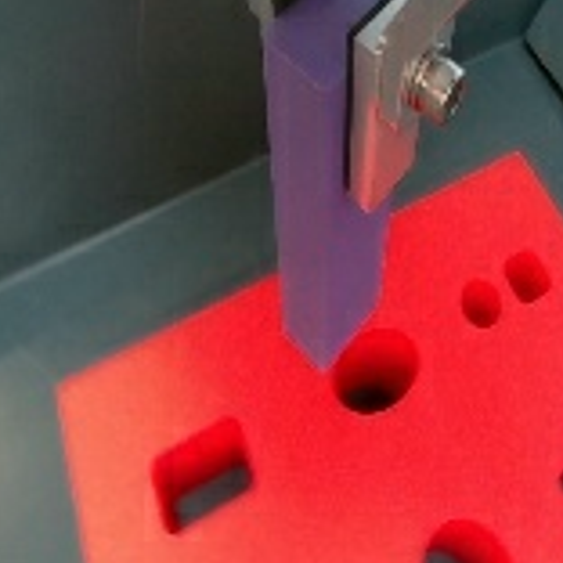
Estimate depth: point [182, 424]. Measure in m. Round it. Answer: Approximately 0.23 m.
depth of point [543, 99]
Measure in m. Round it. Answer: I'd say 0.35 m.
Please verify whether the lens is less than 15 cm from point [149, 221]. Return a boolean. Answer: false
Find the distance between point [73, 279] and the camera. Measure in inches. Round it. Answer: About 12 in.
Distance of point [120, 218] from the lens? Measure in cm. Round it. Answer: Approximately 32 cm.
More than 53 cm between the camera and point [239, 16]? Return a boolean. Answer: false
